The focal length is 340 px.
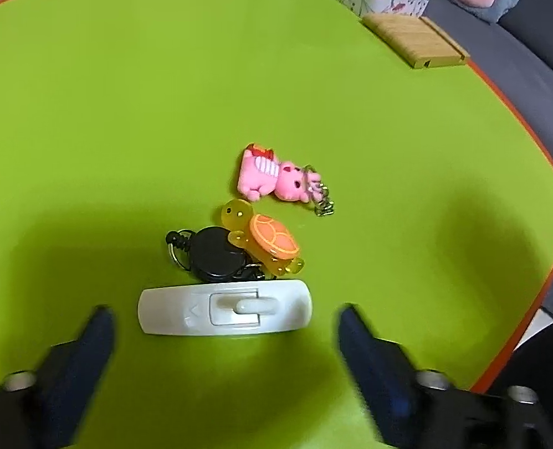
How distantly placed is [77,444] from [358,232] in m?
0.17

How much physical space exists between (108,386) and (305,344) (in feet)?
0.28

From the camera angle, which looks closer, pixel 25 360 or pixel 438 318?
pixel 25 360

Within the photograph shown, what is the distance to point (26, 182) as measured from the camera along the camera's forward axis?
0.14 m

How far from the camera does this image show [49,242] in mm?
135

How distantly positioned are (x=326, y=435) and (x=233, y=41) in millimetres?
267

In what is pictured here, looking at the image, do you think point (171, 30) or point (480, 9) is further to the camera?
point (480, 9)

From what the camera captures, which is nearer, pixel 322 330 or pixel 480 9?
pixel 322 330

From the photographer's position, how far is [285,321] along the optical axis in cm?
14.1

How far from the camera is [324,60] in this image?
25.5cm

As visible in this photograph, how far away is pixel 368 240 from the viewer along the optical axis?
181 mm

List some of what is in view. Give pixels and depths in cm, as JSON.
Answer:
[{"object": "wooden stand", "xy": [417, 41], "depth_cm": 29.9}, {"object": "pink plush keychain", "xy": [276, 180], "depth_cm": 16.8}, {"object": "white plastic wall hook", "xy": [226, 310], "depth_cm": 13.7}, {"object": "green table", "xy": [57, 127], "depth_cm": 16.6}]

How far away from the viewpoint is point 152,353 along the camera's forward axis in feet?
0.42

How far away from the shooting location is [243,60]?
0.23 meters

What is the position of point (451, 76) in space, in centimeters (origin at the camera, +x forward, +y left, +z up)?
(31.2, -19.6, 15.8)

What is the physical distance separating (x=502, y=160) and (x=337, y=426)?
27.0 centimetres

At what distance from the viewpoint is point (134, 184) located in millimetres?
161

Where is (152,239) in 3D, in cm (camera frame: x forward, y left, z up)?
(15.1, 5.7, -0.7)
